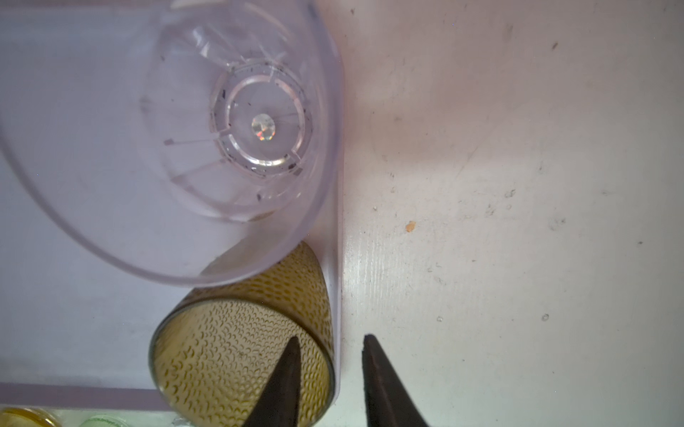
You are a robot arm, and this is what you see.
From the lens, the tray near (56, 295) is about 0.183 metres away.
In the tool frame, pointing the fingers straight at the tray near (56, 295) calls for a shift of 0.212 metres to the left and 0.047 metres down.
